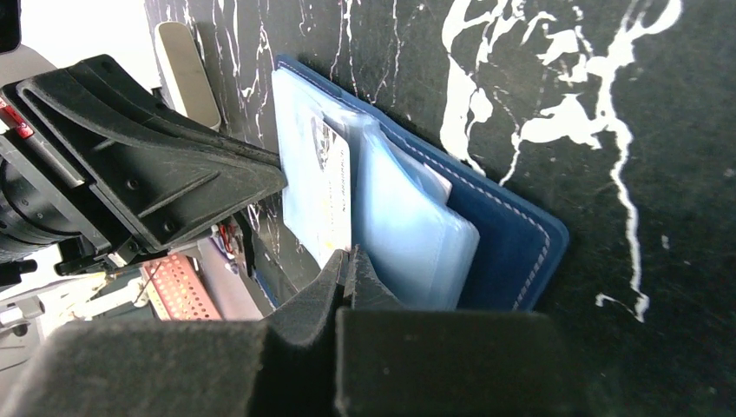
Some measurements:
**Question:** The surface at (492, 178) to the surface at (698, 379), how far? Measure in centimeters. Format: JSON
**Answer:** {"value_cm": 6.3}

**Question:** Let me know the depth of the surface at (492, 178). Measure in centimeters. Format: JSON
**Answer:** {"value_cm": 10.7}

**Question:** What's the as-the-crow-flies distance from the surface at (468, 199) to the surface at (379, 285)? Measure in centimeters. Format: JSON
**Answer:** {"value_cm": 3.8}

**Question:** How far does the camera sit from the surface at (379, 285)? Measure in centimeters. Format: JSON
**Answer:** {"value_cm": 10.2}

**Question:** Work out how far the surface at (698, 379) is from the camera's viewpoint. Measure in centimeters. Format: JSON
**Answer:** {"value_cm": 7.8}

